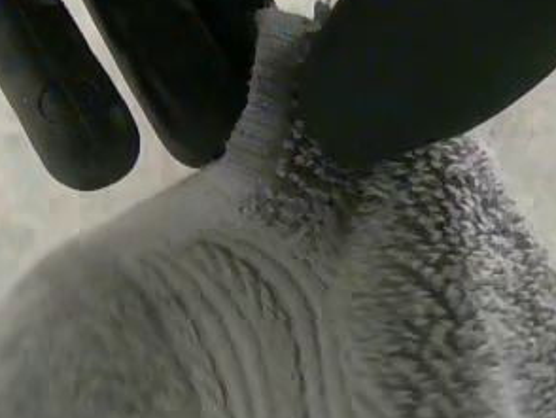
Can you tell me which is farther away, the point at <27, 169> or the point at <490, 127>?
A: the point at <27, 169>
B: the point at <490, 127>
B: the point at <490, 127>
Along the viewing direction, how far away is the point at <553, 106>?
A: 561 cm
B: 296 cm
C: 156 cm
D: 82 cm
D: 82 cm
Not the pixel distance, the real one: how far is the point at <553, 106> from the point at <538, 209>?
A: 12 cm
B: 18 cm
A: 12 cm
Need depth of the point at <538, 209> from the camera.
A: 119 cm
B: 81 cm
B: 81 cm
